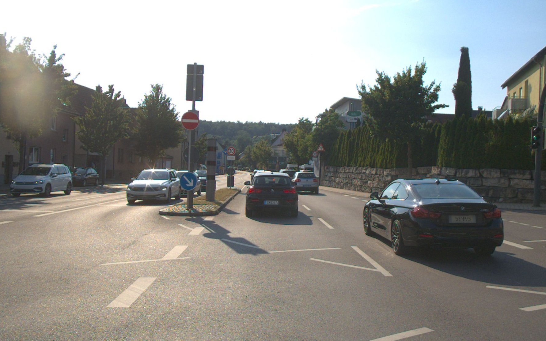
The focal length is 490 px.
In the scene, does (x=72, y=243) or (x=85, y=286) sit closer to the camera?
(x=85, y=286)

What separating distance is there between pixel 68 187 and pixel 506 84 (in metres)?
43.7

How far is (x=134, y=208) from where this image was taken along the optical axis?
63.1ft

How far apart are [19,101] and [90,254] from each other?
22855mm

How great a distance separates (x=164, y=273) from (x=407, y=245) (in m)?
4.24

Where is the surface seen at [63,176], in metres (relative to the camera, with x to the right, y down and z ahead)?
(-11.92, 0.31, 28.25)

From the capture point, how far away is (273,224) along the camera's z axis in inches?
540

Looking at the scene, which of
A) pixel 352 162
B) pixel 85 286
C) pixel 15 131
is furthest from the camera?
pixel 352 162

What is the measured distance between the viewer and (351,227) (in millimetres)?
13365

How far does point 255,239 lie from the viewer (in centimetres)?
1095

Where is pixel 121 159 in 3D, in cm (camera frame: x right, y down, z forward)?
(-1795, -118, 5861)

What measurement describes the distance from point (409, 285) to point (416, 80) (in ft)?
78.3

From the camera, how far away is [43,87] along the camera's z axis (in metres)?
29.1

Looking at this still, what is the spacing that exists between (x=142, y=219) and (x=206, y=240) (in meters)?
4.84

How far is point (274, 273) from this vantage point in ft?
24.7

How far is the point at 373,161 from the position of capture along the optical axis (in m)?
37.7

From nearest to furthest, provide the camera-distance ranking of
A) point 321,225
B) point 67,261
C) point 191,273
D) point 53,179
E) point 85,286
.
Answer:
1. point 85,286
2. point 191,273
3. point 67,261
4. point 321,225
5. point 53,179

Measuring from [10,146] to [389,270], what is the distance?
3508 centimetres

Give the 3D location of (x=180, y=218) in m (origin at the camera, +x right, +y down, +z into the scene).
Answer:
(-3.05, 1.50, 16.39)

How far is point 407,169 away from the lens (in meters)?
32.4

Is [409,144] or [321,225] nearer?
[321,225]

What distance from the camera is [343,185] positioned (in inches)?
1702

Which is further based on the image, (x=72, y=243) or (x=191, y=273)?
(x=72, y=243)
